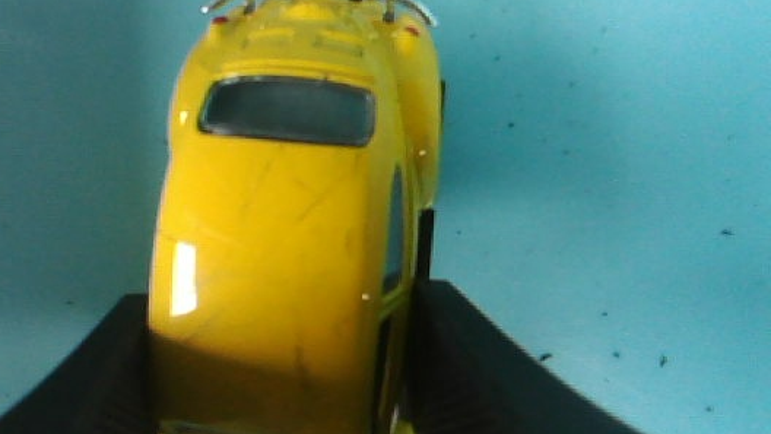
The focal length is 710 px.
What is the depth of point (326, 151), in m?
0.10
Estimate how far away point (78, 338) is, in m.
0.15
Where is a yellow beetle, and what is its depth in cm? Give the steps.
Location: (305, 130)
Opposite edges: (155, 246), (416, 266)
Apparent size = √((416 - 155)² + (266 - 246)²) = 262 px
Real size ≈ 3.9 cm
Depth = focal length × real size / apparent size = 710 × 3.9 / 262 = 10.6 cm
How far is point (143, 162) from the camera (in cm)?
15.1
